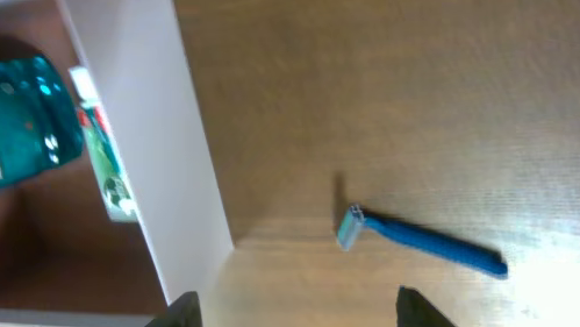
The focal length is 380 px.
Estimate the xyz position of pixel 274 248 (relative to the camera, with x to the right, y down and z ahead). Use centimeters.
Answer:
(-1.2, 6.6, 29.3)

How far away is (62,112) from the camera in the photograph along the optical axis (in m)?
0.269

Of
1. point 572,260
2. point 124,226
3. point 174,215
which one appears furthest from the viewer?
point 124,226

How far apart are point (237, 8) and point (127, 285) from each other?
8.30 inches

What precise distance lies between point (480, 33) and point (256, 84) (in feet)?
0.444

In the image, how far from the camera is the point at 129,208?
27.3 centimetres

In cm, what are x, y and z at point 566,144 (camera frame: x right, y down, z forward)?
(16.3, -1.1, 22.1)

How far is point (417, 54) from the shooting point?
0.221 m

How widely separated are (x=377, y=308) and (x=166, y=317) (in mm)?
250

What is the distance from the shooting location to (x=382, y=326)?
0.298m

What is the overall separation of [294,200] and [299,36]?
113 millimetres

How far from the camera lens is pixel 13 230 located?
31.6cm

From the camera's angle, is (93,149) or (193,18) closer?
(193,18)

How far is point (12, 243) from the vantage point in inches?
12.35

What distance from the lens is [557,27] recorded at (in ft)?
0.660

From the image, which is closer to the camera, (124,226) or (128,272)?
(128,272)

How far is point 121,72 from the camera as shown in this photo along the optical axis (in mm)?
186

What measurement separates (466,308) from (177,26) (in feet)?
0.933

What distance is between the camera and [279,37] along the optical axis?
0.771ft

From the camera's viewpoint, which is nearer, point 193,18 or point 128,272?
point 193,18

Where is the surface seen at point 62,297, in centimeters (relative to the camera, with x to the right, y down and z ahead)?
(-16.9, 9.9, 27.5)

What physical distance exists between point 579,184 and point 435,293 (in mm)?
119

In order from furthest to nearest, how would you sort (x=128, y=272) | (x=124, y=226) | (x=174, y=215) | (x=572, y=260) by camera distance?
(x=124, y=226)
(x=128, y=272)
(x=572, y=260)
(x=174, y=215)
